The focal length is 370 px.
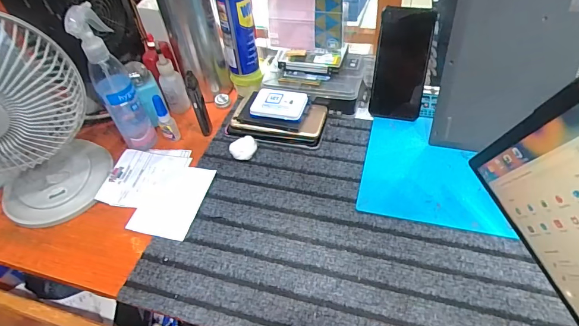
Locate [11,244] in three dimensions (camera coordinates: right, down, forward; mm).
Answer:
(-380, 112, 507)

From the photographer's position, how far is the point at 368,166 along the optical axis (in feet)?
1.734

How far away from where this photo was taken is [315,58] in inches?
22.96

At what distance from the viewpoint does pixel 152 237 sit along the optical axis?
476mm

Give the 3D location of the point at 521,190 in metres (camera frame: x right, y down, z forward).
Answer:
(0.208, 0.024, 0.333)

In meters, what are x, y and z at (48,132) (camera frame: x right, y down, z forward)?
(-0.311, -0.040, 0.479)

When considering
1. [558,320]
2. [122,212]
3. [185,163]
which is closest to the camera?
[558,320]

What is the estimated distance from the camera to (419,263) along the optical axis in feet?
1.405

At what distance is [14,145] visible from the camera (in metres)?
0.451

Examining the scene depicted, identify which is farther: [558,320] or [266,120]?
[266,120]

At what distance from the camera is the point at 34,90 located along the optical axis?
437 millimetres

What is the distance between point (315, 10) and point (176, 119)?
290mm

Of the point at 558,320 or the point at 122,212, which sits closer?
the point at 558,320

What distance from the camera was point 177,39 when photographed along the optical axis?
59.1cm

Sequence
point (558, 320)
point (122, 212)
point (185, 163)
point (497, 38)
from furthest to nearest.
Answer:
point (185, 163) → point (122, 212) → point (497, 38) → point (558, 320)

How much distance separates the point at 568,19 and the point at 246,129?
1.415 ft

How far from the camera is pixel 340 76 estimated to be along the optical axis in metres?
0.589

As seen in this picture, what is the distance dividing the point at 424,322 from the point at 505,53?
0.337 metres

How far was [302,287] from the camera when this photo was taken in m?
0.421

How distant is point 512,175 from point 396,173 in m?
0.187

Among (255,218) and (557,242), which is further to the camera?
(255,218)

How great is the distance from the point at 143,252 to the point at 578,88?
18.32 inches

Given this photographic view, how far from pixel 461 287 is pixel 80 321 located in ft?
1.386
